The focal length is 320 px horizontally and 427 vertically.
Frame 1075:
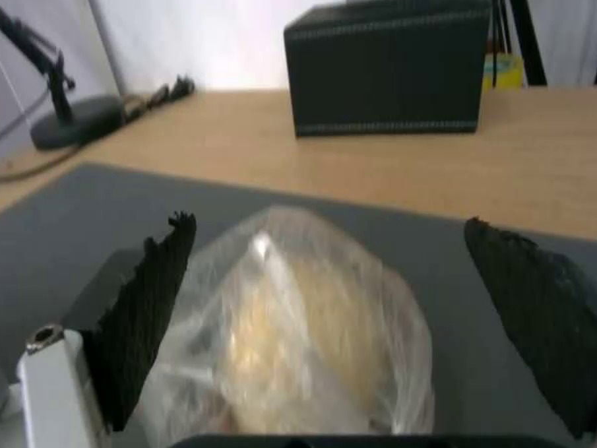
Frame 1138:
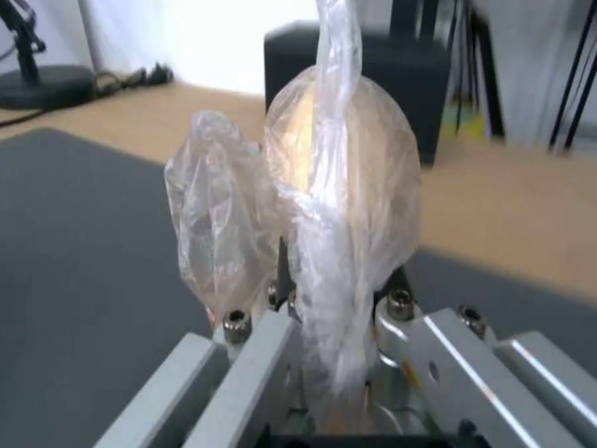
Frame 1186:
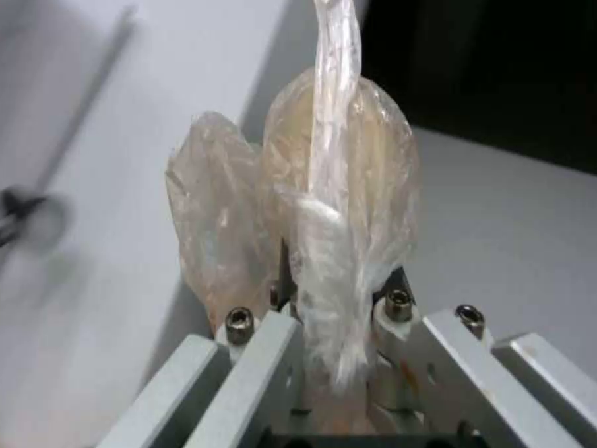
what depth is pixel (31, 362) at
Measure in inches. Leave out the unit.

31.6

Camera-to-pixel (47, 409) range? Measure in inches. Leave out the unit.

30.1

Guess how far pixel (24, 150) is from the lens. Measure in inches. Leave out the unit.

38.0

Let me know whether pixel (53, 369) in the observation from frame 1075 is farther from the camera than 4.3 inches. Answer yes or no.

no

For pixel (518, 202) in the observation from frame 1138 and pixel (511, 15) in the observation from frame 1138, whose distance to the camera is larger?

pixel (511, 15) in the observation from frame 1138

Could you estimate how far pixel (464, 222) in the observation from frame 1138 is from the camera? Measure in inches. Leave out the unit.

11.8

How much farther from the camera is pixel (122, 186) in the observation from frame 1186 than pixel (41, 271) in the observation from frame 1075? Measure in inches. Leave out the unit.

24.5

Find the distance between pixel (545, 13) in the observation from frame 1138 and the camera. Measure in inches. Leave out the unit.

78.1

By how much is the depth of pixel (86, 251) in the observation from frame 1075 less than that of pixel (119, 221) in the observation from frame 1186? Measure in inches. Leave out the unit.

23.2

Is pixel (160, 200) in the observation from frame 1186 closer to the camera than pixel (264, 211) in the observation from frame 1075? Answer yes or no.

no

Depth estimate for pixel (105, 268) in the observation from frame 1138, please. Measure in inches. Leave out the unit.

9.8

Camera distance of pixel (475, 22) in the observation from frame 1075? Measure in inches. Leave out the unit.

11.3

